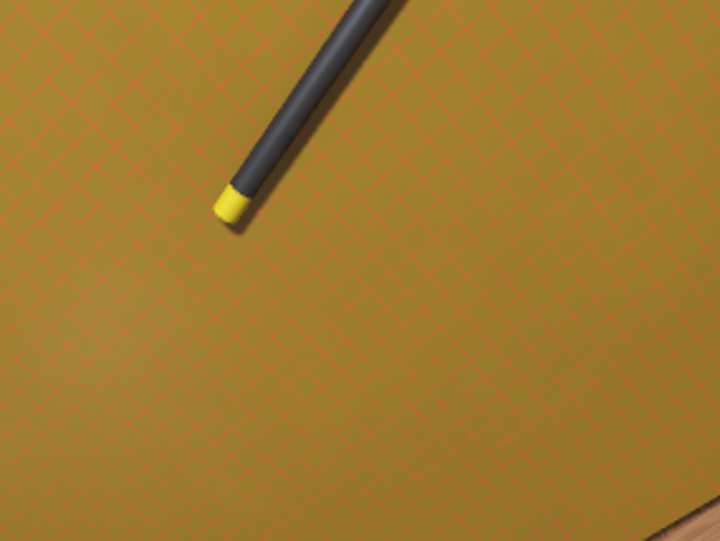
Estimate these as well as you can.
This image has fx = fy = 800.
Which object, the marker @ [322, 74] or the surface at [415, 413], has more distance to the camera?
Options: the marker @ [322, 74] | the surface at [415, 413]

the surface at [415, 413]

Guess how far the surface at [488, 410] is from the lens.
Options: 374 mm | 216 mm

374 mm

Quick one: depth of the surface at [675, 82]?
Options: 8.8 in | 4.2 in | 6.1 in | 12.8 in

12.8 in

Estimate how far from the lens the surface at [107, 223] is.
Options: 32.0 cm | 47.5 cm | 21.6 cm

32.0 cm

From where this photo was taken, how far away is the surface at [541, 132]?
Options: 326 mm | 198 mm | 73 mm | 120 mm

326 mm

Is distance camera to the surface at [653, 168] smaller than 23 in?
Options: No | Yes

Yes

